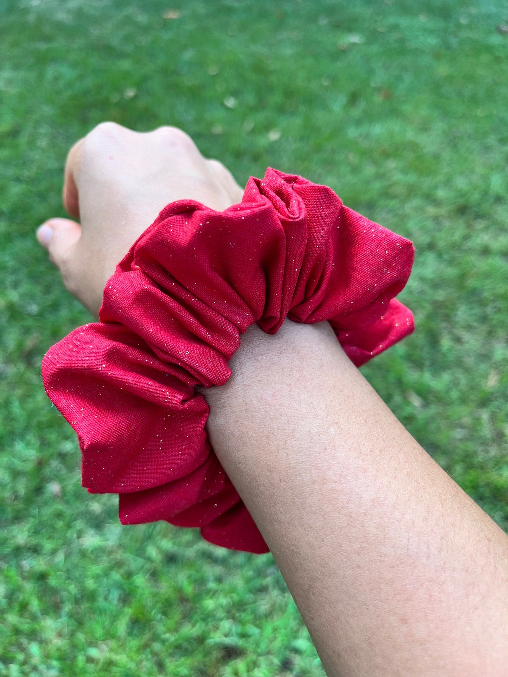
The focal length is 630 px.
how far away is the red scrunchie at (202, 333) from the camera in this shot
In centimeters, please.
Somewhere near 21.0 centimeters.
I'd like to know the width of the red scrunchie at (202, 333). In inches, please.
About 5.0 inches.
